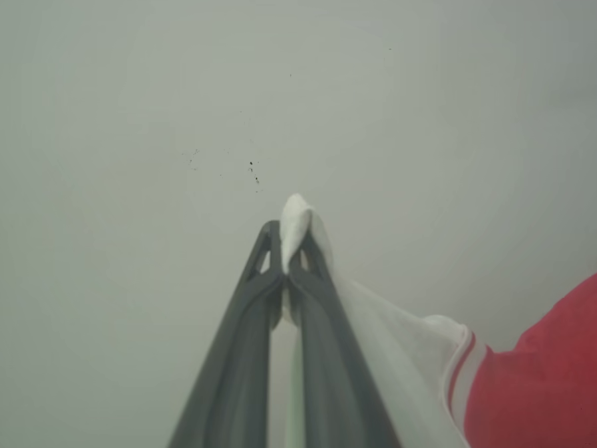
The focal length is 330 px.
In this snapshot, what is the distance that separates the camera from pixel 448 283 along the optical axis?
56.3 cm

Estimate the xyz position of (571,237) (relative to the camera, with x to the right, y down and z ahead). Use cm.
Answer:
(52.1, 2.6, 60.9)

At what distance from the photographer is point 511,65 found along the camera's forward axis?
1.898ft

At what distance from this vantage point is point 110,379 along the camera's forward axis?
0.468 metres

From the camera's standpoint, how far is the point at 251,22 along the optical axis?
0.524 metres

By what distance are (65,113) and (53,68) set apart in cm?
7.4

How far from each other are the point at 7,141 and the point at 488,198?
0.779 meters

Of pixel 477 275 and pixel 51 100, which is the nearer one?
pixel 51 100

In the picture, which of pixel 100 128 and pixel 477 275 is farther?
pixel 477 275

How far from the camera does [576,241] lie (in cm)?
61.1

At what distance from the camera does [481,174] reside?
1.912 ft

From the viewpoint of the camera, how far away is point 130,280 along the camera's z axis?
47.6 cm

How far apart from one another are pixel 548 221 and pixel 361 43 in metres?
0.480

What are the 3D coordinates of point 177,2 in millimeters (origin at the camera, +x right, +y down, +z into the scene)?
(-198, -362, 504)

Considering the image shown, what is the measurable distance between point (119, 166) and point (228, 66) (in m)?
0.232

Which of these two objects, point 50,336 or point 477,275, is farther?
point 477,275

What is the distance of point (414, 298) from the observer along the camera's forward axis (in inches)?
21.67

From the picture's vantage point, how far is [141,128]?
487 millimetres

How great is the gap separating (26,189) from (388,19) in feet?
2.141

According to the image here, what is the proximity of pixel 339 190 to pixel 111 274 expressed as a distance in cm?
37.0

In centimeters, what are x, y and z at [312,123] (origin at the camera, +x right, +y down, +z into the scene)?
(2.4, -16.8, 53.6)
